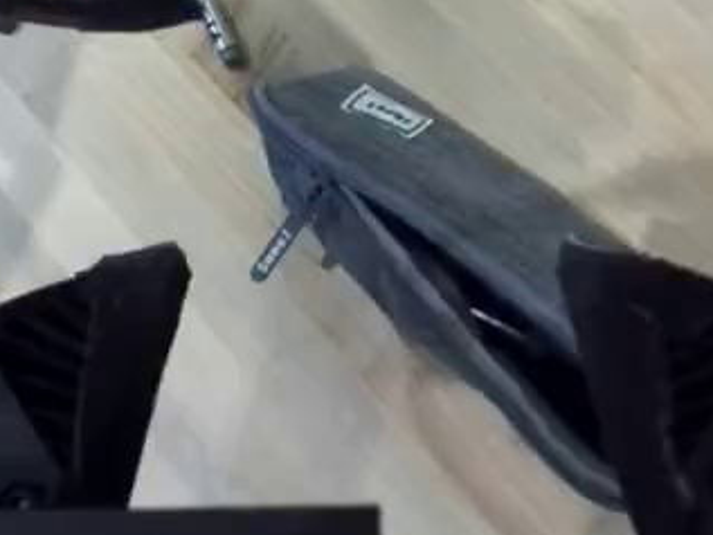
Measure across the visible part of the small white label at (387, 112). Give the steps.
Real size ≈ 3.7 cm
Edges: (349, 95), (425, 129)
Apparent size = √((425 − 349)² + (129 − 95)²) = 83 px
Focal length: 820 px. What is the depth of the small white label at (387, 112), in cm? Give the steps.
Distance from the camera = focal length × real size ÷ apparent size = 820 × 3.7 ÷ 83 = 36.6 cm
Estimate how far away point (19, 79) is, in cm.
46.7
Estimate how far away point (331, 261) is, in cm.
41.0
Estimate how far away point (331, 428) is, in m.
0.41
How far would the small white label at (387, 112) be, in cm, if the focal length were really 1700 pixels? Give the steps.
Distance from the camera = focal length × real size ÷ apparent size = 1700 × 3.7 ÷ 83 = 75.8 cm
